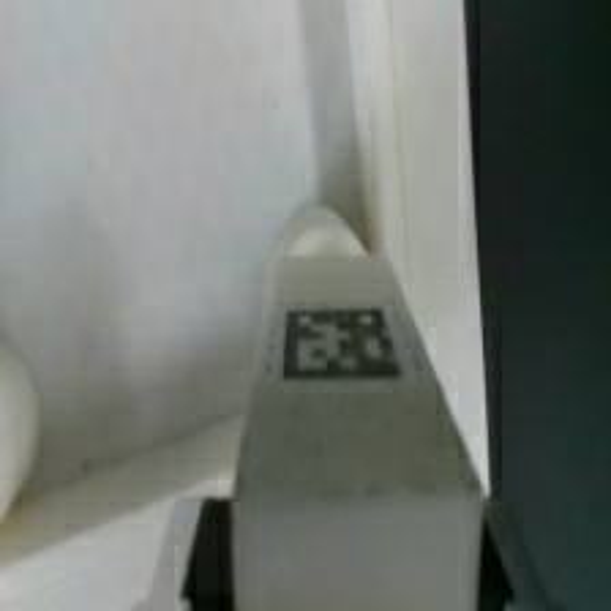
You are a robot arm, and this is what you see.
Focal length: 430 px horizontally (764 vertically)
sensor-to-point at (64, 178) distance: 13.9 cm.
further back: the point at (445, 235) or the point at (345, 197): The point at (345, 197).
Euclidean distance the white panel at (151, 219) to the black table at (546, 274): 14.2 cm.
